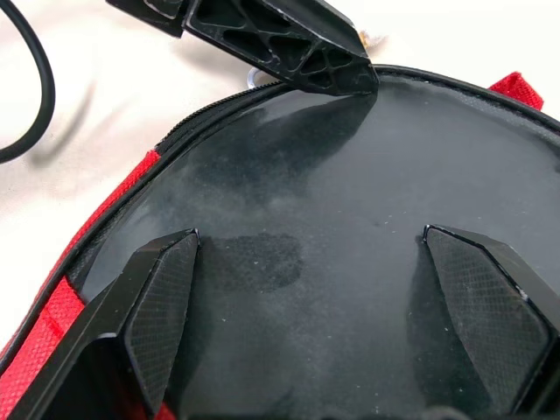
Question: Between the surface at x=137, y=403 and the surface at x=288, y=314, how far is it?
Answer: 43 millimeters

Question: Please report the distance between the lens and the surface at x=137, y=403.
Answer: 65 millimeters

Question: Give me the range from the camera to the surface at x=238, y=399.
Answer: 85 millimeters

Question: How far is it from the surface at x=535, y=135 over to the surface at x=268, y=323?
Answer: 111 millimeters

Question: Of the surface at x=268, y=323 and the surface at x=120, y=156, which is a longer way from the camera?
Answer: the surface at x=120, y=156

